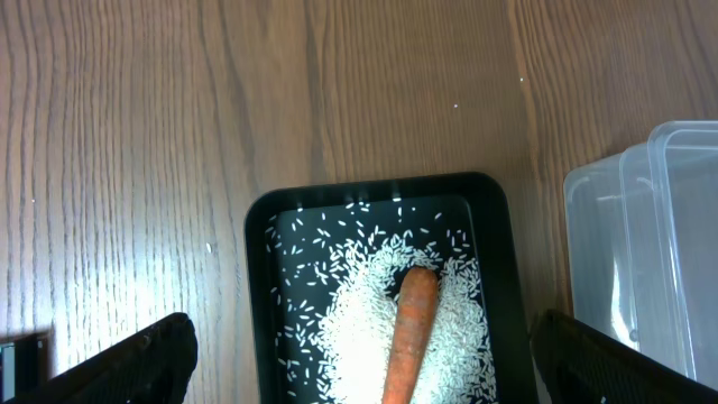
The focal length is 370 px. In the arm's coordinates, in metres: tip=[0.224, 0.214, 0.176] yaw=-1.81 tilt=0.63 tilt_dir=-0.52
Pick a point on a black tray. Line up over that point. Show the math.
Black tray: at (465, 195)
Spot straight below the gripper: (310, 281)
Offset right in the image ≈ 0.124 m
Offset up in the image ≈ 0.070 m
Image right, in the arm's axes = (cos(yaw), sin(yaw)) = (cos(-1.81), sin(-1.81)) = (-0.237, -0.972)
Image up, in the arm's axes = (-sin(yaw), cos(yaw)) = (0.972, -0.237)
Move = offset right · image right + offset up · image up = 0.124 · (-0.237, -0.972) + 0.070 · (0.972, -0.237) = (0.039, -0.137) m
Target = tip + move = (0.224, 0.214) + (0.039, -0.137) = (0.263, 0.077) m
Distance to move = √(0.039² + (-0.137)²) = 0.142 m
Lined up to begin with (within 0.02 m)? 0.142 ≥ 0.02, so no
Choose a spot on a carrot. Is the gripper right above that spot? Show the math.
Carrot: at (420, 285)
Spot straight below the gripper: (310, 281)
Offset right in the image ≈ 0.077 m
Offset up in the image ≈ -0.001 m
Image right, in the arm's axes = (cos(yaw), sin(yaw)) = (cos(-1.81), sin(-1.81)) = (-0.237, -0.972)
Image up, in the arm's axes = (-sin(yaw), cos(yaw)) = (0.972, -0.237)
Move = offset right · image right + offset up · image up = 0.077 · (-0.237, -0.972) + (-0.001) · (0.972, -0.237) = (-0.019, -0.075) m
Target = tip + move = (0.224, 0.214) + (-0.019, -0.075) = (0.205, 0.139) m
Distance to move = √((-0.019)² + (-0.075)²) = 0.077 m
Lined up (within 0.02 m)? 0.077 ≥ 0.02, so no
